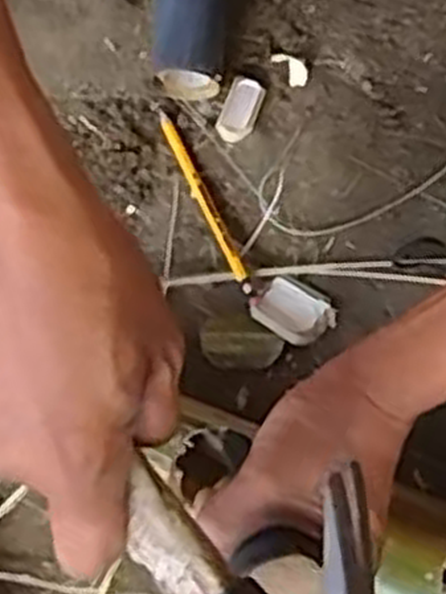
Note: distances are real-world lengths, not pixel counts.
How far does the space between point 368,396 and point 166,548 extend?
4.88 inches

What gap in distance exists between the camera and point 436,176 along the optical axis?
60.0 centimetres

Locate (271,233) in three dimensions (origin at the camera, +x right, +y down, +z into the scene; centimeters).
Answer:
(3.1, -4.1, 60.6)

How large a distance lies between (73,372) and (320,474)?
14.7 cm

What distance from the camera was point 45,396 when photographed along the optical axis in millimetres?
304

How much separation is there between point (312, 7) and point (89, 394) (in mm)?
415

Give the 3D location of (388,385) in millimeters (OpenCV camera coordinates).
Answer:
(70, 37, 401)

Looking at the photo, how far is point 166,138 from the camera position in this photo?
62.0 cm

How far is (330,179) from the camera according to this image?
0.608 m

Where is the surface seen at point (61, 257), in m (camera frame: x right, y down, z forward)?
(-0.050, -0.013, 0.299)

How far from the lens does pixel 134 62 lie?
0.630 metres

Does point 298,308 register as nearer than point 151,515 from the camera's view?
No

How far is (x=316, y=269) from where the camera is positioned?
59.4 centimetres

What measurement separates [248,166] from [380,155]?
0.284 ft

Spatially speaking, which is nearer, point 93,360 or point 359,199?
point 93,360

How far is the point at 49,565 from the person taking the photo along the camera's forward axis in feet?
1.913

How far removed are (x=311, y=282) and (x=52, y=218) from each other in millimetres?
316

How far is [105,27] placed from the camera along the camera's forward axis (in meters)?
0.631

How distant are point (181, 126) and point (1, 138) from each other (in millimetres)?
340

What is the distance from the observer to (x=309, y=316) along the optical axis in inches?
22.93

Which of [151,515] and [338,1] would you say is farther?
[338,1]
